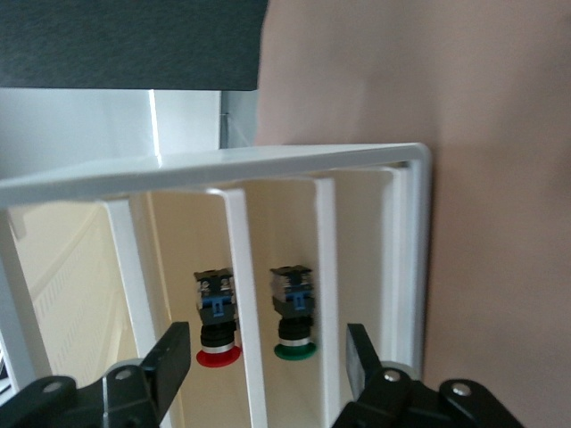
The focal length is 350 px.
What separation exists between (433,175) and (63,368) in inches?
12.08

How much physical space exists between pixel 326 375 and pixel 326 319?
51 mm

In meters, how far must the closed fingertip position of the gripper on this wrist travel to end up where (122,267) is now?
0.099

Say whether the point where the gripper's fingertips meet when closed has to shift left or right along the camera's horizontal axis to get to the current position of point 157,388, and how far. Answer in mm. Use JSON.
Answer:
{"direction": "left", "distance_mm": 35}

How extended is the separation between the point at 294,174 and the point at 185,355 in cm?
13.4

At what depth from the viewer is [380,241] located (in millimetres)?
301

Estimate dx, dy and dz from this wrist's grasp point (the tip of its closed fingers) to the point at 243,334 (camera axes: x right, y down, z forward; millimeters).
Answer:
(-22, 21, 82)

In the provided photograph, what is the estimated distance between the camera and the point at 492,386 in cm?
24.4

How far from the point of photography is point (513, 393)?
23.0 cm

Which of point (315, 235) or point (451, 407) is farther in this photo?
point (315, 235)

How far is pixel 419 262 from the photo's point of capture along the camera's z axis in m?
0.284

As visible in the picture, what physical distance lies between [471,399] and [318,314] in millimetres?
196

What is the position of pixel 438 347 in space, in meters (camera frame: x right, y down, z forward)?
(0.127, 0.109, 0.290)

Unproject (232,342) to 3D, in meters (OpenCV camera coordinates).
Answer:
(-0.047, 0.104, 0.288)

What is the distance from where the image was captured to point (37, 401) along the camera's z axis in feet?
0.325

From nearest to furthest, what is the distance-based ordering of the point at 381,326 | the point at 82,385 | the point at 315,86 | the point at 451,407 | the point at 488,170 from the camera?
1. the point at 451,407
2. the point at 488,170
3. the point at 82,385
4. the point at 381,326
5. the point at 315,86

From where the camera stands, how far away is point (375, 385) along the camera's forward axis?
0.107 metres

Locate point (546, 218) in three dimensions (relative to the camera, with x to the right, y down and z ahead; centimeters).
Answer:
(14.9, 0.1, 19.8)

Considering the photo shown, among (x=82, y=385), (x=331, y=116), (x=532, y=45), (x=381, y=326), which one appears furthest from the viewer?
(x=331, y=116)

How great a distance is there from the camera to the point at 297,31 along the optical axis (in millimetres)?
476

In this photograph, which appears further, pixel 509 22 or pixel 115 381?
pixel 509 22

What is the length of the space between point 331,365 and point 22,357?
207mm

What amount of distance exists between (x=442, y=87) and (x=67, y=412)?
284mm

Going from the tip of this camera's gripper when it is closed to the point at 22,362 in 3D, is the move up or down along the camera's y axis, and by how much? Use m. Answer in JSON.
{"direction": "down", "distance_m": 0.019}

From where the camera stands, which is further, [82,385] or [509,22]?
[82,385]

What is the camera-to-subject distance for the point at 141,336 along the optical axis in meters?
0.212

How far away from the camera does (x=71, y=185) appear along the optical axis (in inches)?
7.16
